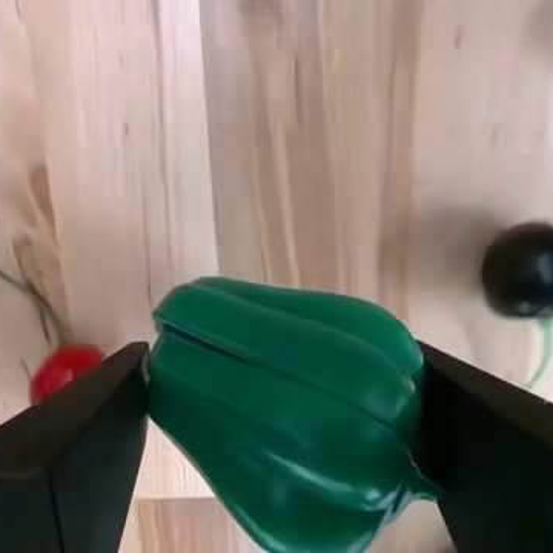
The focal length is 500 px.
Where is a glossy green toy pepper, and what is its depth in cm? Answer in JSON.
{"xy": [288, 366], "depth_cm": 8.4}
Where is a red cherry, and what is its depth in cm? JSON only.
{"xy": [76, 358], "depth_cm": 13.3}
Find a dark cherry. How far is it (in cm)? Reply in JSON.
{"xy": [539, 283], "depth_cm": 12.0}
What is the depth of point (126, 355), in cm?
9.8
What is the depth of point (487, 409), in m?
0.073
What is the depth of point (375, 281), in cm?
14.1
